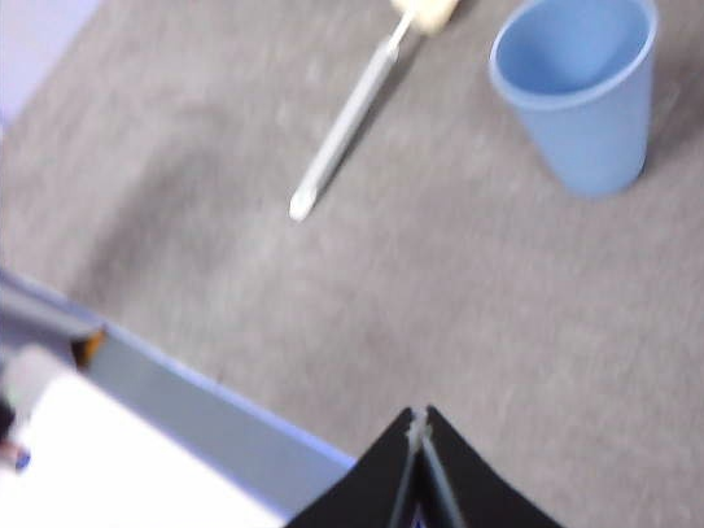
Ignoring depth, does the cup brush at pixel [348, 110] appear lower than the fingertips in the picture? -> No.
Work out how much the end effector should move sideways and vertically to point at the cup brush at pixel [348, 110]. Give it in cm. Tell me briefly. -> The offset is 5.9 cm left and 5.0 cm up.
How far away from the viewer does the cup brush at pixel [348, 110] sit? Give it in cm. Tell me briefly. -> Maybe 48.9 cm.
